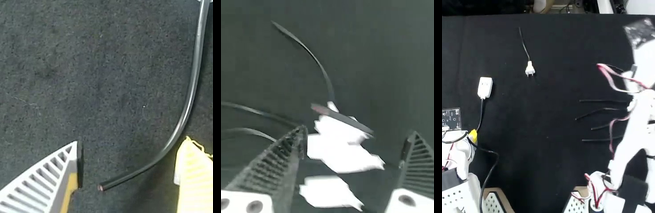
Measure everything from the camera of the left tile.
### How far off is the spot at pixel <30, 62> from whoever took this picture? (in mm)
Depth: 182 millimeters.

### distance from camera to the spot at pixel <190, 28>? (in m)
Close to 0.174 meters.

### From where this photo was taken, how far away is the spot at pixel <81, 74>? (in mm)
That's 175 millimeters.

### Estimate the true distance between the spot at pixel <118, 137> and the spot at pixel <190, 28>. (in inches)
I get 3.0 inches.

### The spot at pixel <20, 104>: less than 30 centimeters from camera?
Yes

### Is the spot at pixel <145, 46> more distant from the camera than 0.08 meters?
Yes

